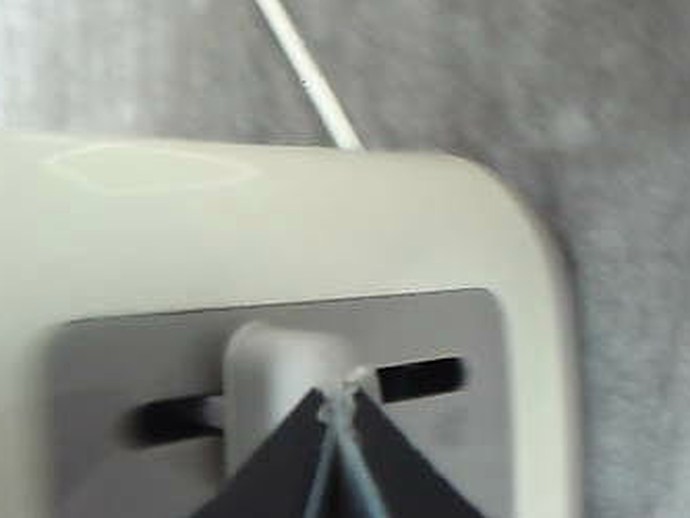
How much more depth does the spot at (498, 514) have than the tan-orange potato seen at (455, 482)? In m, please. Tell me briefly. I don't see the tan-orange potato anywhere in the frame.
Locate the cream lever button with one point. (276, 355)
